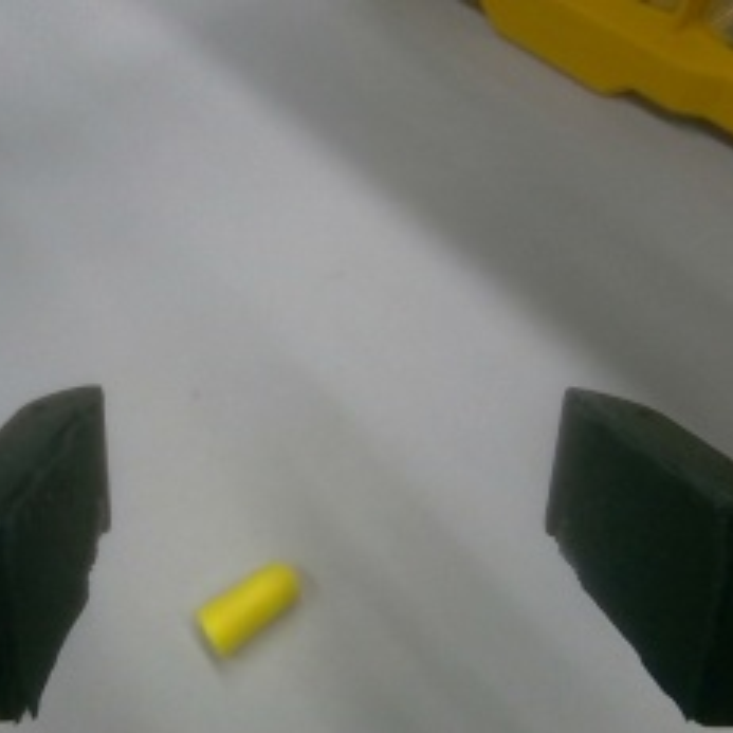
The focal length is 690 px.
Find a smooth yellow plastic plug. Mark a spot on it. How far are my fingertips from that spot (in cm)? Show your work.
Where the fingertips would meet: at (319, 420), depth ≈ 11.2 cm
Smooth yellow plastic plug: at (258, 598), depth ≈ 15.5 cm
Forward = object depth - fingertip depth = 15.5 - 11.2 = 4.3 cm
Right of the fingertips ≈ -1.0 cm
Down from the fingertips ≈ 4.2 cm
Total distance = sqrt(forward^2 + right^2 + down^2) = sqrt(4.3^2 + (-1.0)^2 + 4.2^2) = 6.1 cm
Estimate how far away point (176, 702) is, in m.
0.156
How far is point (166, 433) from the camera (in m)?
0.189
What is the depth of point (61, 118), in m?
0.254
